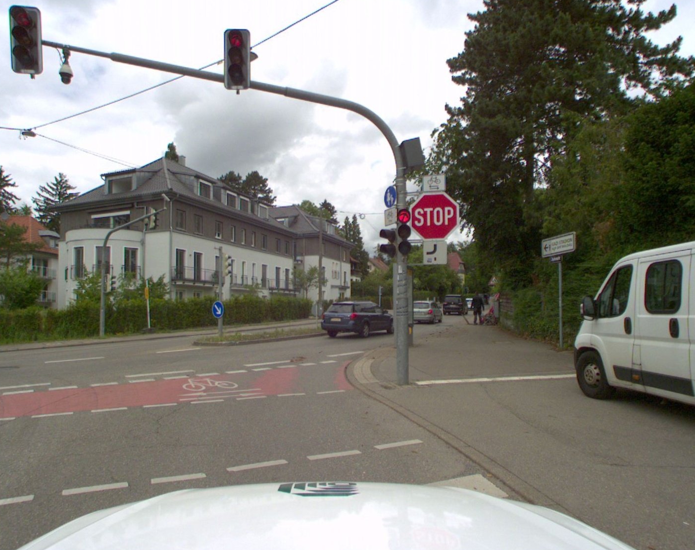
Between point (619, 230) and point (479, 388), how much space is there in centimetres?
626

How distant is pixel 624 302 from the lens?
6.85 metres

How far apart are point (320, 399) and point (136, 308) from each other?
22.3 metres

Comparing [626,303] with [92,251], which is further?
[92,251]

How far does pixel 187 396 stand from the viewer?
7589 millimetres

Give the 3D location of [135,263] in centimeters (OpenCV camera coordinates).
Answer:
(-1616, -83, 3515)

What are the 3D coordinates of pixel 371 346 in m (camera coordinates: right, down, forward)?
(0.74, 2.39, 16.28)

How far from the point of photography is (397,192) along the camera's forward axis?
30.4 ft

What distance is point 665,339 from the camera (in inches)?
237

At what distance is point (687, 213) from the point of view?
9.82 meters

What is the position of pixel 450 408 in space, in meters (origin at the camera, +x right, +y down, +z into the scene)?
(1.40, 1.86, 6.78)

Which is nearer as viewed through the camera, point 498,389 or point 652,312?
point 652,312

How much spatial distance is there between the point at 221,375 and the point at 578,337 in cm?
669

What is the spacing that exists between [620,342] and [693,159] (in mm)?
4533

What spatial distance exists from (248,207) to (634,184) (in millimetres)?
40406

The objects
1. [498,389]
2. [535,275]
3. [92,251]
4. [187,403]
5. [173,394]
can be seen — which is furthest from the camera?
[92,251]

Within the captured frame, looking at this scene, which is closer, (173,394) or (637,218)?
(173,394)

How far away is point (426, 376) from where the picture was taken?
9.61 metres

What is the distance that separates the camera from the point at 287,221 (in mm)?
62007

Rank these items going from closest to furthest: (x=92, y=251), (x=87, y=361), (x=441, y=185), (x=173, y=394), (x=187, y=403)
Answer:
(x=187, y=403) → (x=173, y=394) → (x=441, y=185) → (x=87, y=361) → (x=92, y=251)

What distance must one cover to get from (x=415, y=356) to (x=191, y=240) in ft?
93.7

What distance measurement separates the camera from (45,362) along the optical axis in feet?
41.0

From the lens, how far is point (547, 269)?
16.0m
